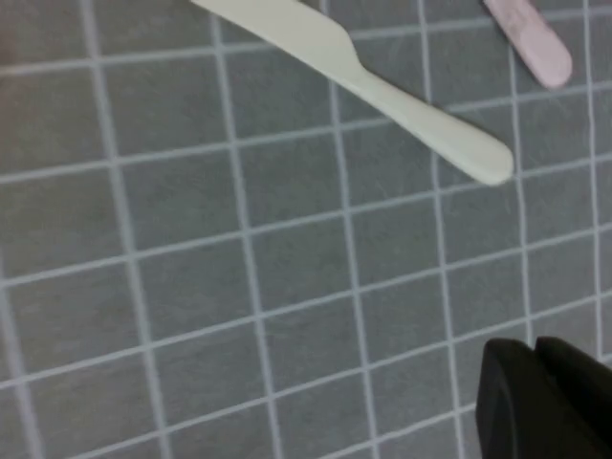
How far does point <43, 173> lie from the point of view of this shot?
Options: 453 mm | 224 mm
224 mm
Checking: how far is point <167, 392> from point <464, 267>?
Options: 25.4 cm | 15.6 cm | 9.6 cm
15.6 cm
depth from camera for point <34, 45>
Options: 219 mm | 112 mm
219 mm
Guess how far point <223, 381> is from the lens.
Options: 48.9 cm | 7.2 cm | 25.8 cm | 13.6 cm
25.8 cm
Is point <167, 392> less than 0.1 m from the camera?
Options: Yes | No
No
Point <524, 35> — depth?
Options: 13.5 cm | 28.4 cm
28.4 cm
